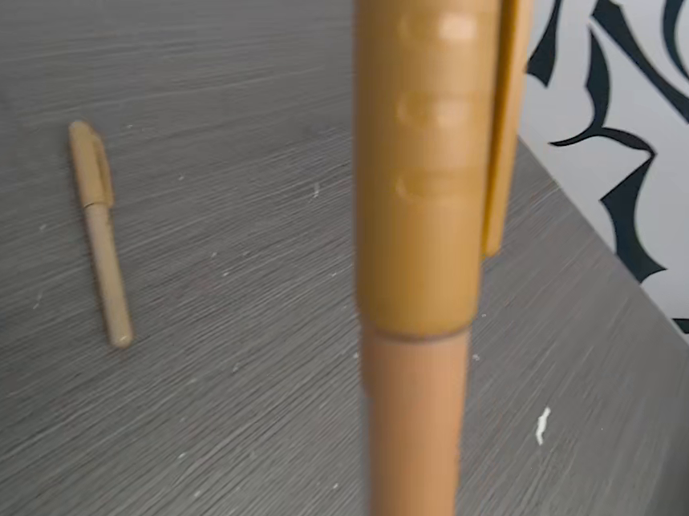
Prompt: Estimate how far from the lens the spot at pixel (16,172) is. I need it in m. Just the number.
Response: 0.322

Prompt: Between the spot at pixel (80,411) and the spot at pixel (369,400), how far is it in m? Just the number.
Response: 0.256

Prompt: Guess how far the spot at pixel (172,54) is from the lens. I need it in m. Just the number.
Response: 0.433

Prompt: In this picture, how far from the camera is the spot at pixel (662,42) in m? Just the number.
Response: 0.564

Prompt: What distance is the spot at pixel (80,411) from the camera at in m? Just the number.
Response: 0.272

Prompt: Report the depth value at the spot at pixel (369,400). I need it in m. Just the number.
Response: 0.057

